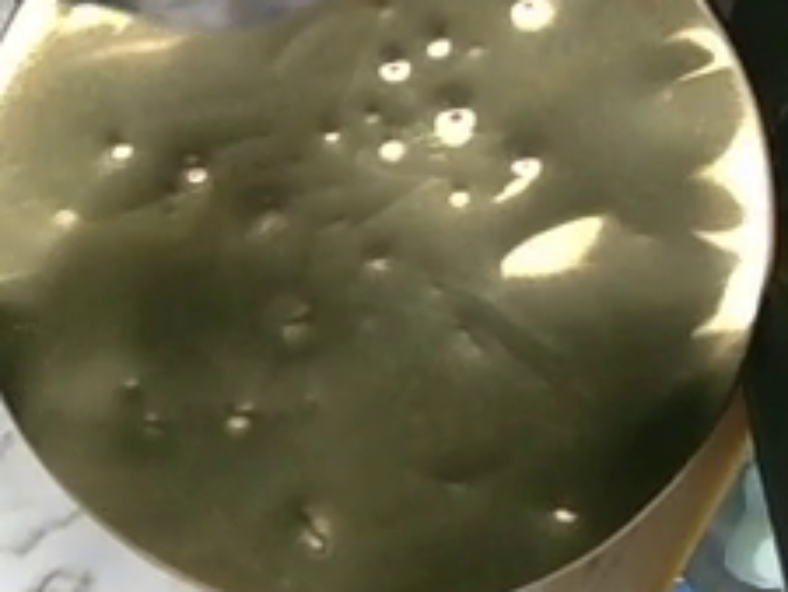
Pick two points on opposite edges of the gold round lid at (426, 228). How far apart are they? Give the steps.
Actual span ≈ 8.0 cm
Opposite edges: (7, 404), (747, 94)
Apparent span = √((747 - 7)² + (404 - 94)²) = 802 px
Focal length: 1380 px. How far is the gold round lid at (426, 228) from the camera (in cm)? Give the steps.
Distance from the camera = focal length · actual span / apparent span = 1380 · 8.0 / 802 = 13.8 cm
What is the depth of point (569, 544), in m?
0.139
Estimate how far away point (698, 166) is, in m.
0.134
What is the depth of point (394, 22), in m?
0.134
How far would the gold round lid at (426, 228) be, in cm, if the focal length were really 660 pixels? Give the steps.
Distance from the camera = focal length · actual span / apparent span = 660 · 8.0 / 802 = 6.6 cm
